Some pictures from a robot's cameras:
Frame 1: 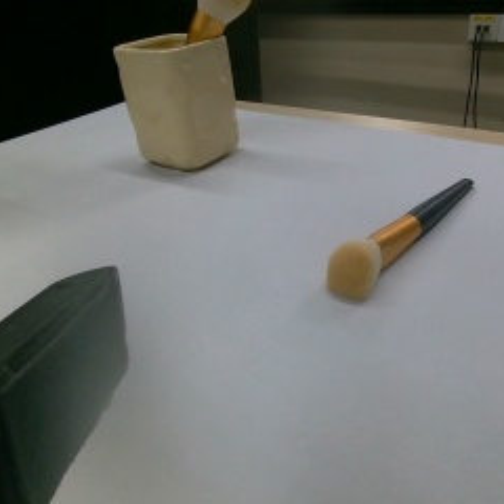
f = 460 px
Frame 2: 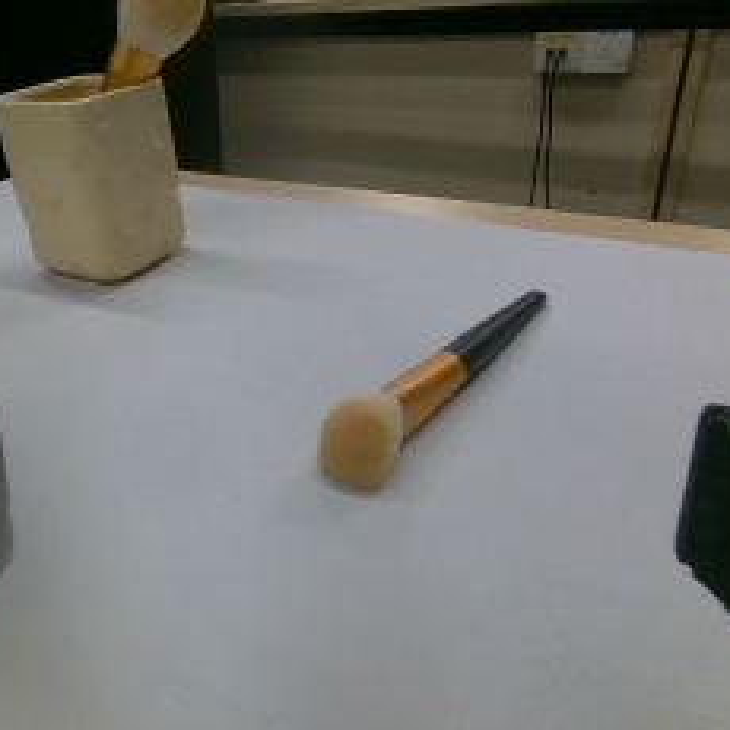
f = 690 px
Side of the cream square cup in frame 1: left.
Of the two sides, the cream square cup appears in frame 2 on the left.
